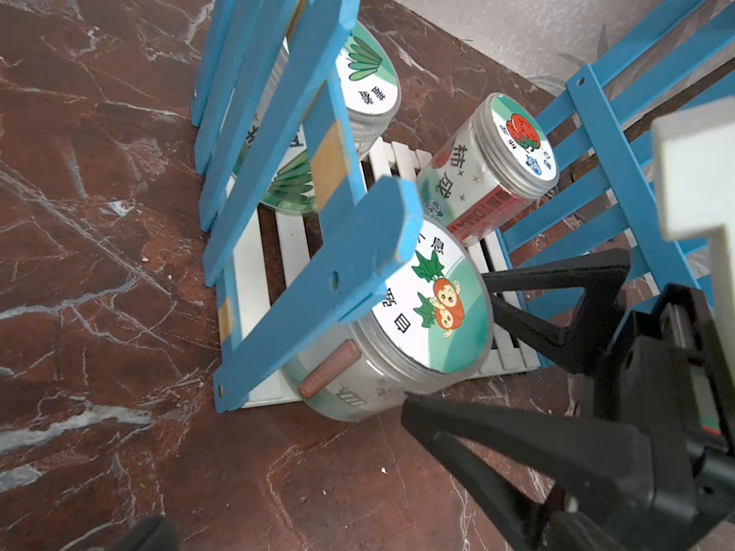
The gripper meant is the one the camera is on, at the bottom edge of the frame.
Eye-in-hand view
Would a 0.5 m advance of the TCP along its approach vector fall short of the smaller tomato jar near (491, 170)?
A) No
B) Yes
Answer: A
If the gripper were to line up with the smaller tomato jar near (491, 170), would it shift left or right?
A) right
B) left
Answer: A
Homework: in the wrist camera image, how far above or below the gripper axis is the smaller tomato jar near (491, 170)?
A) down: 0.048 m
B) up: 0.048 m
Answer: B
